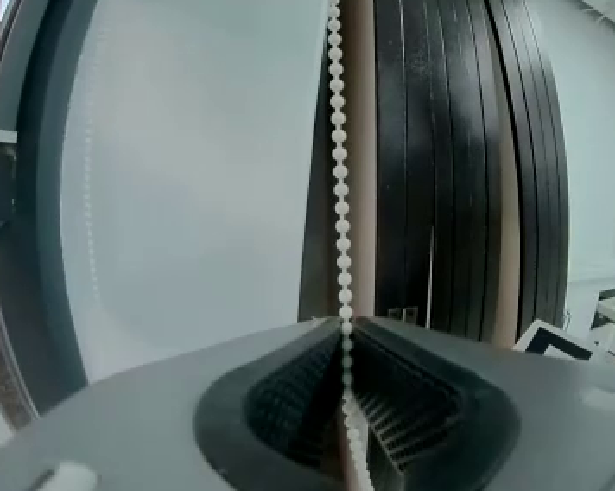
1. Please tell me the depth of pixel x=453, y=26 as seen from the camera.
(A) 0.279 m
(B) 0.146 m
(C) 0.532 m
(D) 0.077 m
A
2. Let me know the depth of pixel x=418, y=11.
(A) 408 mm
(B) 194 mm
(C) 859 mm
B
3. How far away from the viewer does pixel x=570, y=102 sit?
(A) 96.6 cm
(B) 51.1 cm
A
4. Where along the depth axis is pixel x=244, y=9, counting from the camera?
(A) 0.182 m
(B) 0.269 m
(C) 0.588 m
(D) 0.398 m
A
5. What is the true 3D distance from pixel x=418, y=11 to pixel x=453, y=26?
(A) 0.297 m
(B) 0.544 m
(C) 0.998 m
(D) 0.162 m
D
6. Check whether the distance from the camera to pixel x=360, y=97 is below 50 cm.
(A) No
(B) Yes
B
